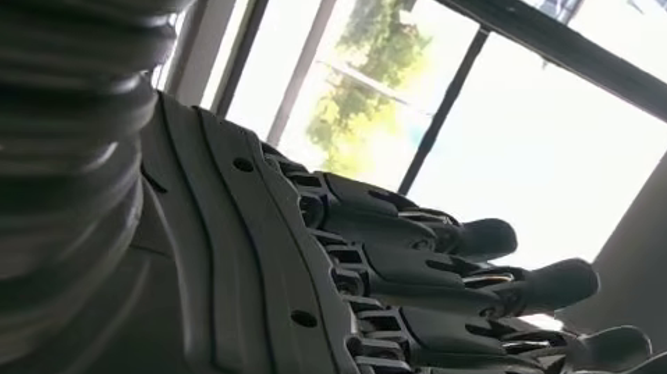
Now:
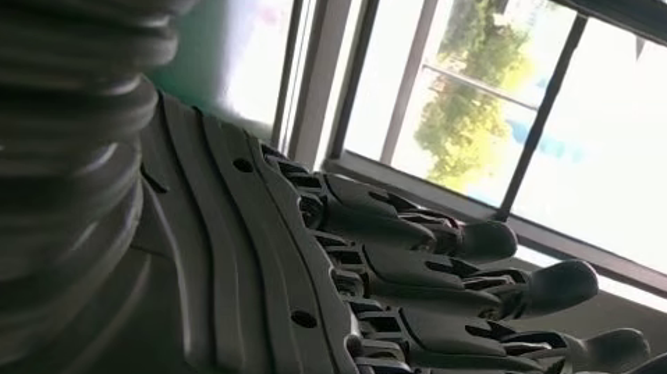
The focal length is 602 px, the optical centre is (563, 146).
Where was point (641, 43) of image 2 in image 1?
[542, 61]
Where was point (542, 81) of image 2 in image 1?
[441, 86]
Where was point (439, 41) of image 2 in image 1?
[338, 33]
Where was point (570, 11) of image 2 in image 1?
[473, 23]
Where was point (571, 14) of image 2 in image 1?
[475, 26]
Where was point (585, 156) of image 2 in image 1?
[478, 166]
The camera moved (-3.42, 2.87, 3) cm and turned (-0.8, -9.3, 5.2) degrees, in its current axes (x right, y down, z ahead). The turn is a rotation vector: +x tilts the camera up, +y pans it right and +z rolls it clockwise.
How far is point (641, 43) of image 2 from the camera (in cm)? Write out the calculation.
In image 1: (542, 61)
Lens distortion: small
Corrected for the turn = (542, 61) rotated by (0.8, 9.3, -5.2) degrees = (632, 50)
Shift in x = 632 - 641 = -9 px, too small to triangulate
Depth by eye: about 271.7 cm
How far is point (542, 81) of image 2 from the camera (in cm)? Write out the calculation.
In image 1: (441, 86)
Lens distortion: small
Corrected for the turn = (441, 86) rotated by (0.8, 9.3, -5.2) degrees = (535, 85)
Shift in x = 535 - 542 = -7 px, too small to triangulate
Depth by eye: about 287.2 cm
